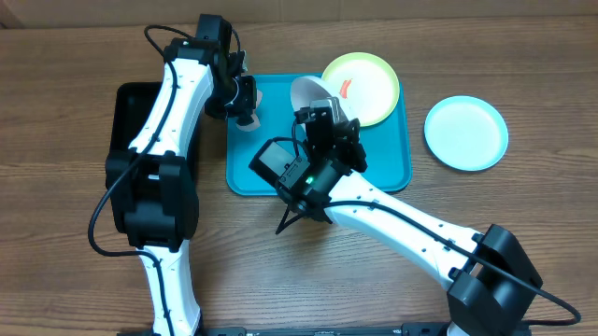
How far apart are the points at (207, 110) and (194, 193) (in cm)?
29.8
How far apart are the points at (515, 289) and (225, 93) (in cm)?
53.5
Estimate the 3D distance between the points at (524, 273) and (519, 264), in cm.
1.5
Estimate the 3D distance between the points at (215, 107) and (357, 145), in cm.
30.4
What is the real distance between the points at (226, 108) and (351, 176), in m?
0.356
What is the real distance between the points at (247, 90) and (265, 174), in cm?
23.9
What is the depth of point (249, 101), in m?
0.798
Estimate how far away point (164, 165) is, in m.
0.499
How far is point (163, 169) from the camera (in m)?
0.498
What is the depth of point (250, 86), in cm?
80.3
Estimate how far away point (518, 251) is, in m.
0.439
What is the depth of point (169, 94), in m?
0.574
